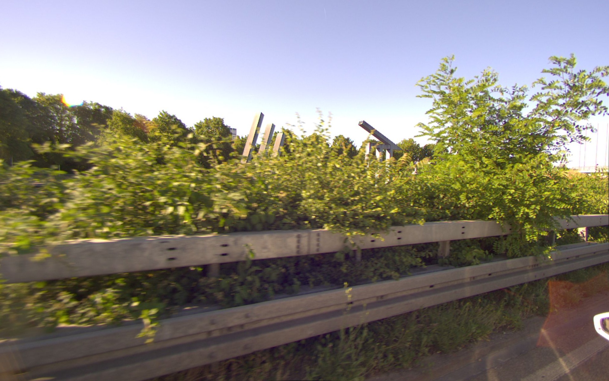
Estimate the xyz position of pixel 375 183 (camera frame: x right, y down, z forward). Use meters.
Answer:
(0.67, -0.08, 3.05)

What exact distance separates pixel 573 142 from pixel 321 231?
11.2 ft

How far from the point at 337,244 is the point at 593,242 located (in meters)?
4.99

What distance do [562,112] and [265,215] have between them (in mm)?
3768

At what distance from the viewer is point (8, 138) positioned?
34.2m

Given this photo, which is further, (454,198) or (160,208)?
(454,198)

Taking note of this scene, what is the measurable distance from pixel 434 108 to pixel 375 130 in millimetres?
61719

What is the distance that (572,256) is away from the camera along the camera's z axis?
475 cm

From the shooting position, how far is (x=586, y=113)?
361cm

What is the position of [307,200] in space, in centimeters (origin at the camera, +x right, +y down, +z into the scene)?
(0, 6, 252)

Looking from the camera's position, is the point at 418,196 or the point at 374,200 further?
the point at 418,196

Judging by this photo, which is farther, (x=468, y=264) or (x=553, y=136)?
(x=553, y=136)

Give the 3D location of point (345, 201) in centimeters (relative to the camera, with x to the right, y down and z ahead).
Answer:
(35, 8, 283)

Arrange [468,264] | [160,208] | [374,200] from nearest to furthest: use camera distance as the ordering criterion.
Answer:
[160,208] → [374,200] → [468,264]

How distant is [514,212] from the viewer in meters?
3.61

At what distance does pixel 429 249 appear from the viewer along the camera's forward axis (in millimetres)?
3561

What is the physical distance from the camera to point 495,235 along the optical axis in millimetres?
4087

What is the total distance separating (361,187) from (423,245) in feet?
3.67

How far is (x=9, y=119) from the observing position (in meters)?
33.5

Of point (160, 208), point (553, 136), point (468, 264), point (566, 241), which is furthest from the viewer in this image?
point (566, 241)

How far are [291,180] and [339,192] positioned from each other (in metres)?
0.55

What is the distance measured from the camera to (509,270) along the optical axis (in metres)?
3.72

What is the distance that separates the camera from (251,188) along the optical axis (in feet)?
8.64
